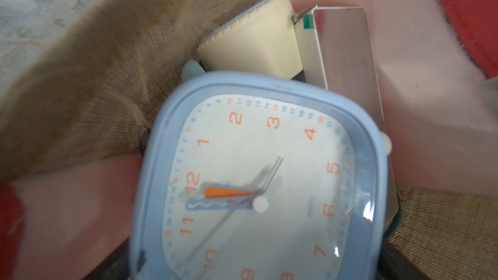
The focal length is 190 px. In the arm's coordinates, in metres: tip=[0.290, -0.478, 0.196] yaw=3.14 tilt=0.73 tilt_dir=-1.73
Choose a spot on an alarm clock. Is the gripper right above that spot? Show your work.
Alarm clock: at (258, 190)
Spot straight below the gripper: (262, 220)
Offset right in the picture ≈ -0.004 m
Offset up in the picture ≈ 0.016 m
Picture right, in the arm's axes = (cos(yaw), sin(yaw)) = (cos(3.14), sin(3.14)) = (-1.000, 0.002)
Picture up, in the arm's axes = (-sin(yaw), cos(yaw)) = (-0.002, -1.000)
Move = offset right · picture right + offset up · picture up = -0.004 · (-1.000, 0.002) + 0.016 · (-0.002, -1.000) = (0.004, -0.016) m
Goal = tip + move = (0.290, -0.478) + (0.004, -0.016) = (0.294, -0.494) m
Length of the move = √(0.004² + (-0.016)²) = 0.016 m
Lined up (within 0.02 m)? 0.016 < 0.02, so yes
